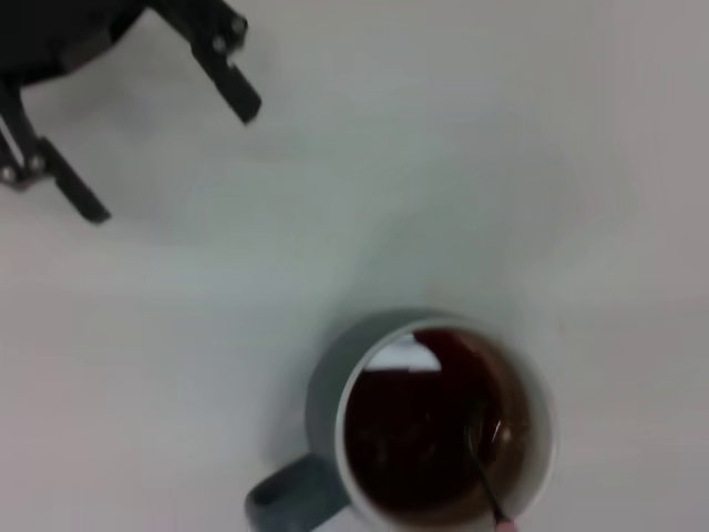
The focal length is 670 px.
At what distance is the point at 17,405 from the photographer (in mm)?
293

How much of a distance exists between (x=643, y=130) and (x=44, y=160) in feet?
0.919

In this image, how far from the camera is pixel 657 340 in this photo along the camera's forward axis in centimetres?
33.6

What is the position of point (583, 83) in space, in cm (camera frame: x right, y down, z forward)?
(11.3, -9.4, 34.6)

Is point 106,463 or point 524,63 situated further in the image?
point 524,63

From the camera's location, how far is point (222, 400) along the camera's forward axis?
0.997 feet

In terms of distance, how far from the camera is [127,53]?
31.7cm

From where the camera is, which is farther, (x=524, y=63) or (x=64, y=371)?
(x=524, y=63)

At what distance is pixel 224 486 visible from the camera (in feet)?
0.984

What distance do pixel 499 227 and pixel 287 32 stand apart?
5.54 inches

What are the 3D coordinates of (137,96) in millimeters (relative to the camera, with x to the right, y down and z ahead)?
(-104, -79, 315)

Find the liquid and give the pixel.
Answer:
(485, 440)

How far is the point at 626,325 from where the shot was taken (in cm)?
33.4

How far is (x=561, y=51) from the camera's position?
0.347 m

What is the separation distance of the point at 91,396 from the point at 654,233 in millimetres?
280

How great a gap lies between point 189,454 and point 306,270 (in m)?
0.097

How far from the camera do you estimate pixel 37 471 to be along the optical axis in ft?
0.954
